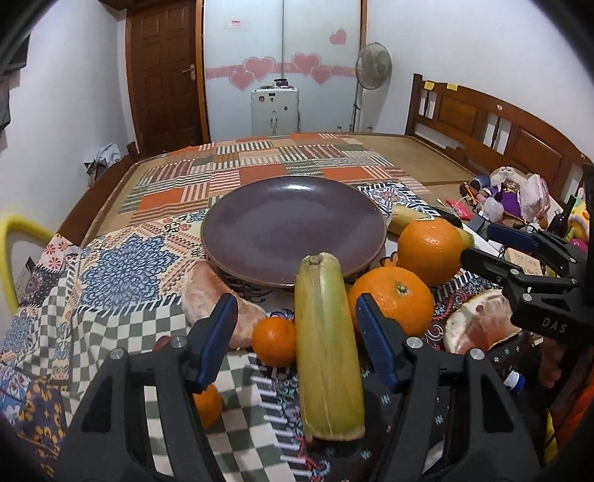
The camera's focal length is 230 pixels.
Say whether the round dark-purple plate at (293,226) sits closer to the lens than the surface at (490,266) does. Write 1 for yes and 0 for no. 0
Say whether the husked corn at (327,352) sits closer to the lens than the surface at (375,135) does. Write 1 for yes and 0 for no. 1
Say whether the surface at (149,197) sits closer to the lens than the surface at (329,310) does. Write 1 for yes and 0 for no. 0
